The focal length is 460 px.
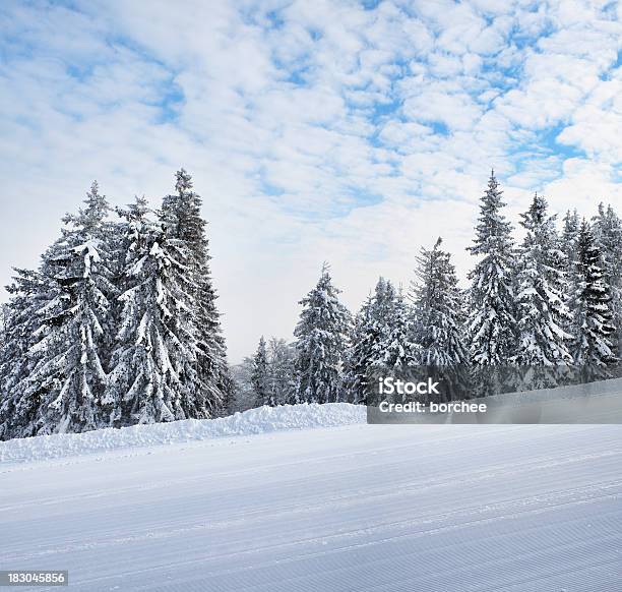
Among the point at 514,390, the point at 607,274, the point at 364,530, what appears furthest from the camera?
the point at 607,274

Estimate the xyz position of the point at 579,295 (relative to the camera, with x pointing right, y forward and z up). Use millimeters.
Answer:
(16902, 28734, 32)

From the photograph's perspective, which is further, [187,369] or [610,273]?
[610,273]

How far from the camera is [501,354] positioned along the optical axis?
2552cm

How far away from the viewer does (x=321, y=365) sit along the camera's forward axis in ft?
97.3

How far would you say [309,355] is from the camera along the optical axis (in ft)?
98.4

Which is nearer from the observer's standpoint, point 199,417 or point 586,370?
point 199,417

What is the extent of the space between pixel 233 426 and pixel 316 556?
9.63 m

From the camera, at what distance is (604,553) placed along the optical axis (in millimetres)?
3906

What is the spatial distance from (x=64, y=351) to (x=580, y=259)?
30.3 meters

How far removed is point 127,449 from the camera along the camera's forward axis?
38.8 ft

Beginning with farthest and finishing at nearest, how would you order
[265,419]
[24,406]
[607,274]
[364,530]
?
[607,274]
[24,406]
[265,419]
[364,530]

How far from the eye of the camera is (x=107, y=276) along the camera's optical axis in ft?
72.4

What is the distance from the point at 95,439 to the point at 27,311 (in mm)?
15282

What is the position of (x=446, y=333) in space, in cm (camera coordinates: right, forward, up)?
(822, 2767, -225)

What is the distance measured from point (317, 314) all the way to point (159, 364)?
12651 millimetres

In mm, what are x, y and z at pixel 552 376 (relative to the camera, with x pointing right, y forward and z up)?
(13114, 24828, -4390)

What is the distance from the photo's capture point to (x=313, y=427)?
1405 cm

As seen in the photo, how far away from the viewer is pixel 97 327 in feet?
67.5

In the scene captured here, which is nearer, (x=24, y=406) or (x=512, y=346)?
(x=24, y=406)

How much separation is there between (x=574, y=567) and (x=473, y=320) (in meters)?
23.1

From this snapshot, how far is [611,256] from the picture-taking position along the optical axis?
35844mm

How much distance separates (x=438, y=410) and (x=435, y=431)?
589 centimetres
